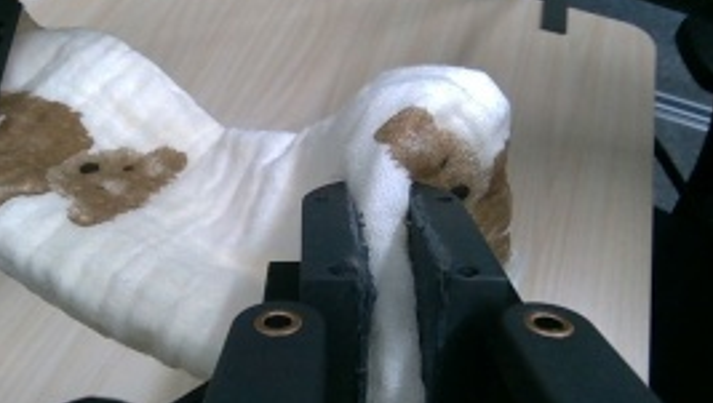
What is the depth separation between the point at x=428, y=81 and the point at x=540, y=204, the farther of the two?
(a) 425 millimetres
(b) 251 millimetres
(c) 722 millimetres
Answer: b
